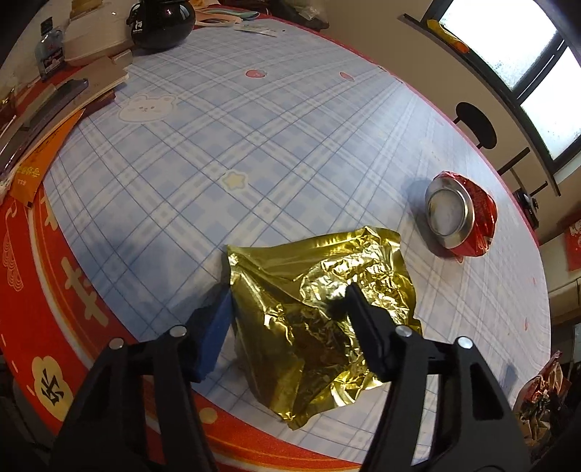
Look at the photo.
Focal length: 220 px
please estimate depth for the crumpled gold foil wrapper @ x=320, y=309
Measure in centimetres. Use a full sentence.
The distance from the camera to the crumpled gold foil wrapper @ x=320, y=309 is 10.8cm.
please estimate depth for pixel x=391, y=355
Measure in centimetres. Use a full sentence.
The distance from the camera to pixel x=391, y=355 is 6.5cm.
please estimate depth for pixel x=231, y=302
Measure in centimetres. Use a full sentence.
The distance from the camera to pixel x=231, y=302 is 10.9cm.
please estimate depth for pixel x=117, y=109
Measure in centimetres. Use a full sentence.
The distance from the camera to pixel x=117, y=109 is 15.5cm.
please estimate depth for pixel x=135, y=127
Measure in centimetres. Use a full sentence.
The distance from the camera to pixel x=135, y=127 is 15.3cm.
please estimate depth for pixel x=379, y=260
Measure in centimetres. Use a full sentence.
The distance from the camera to pixel x=379, y=260 is 14.1cm.
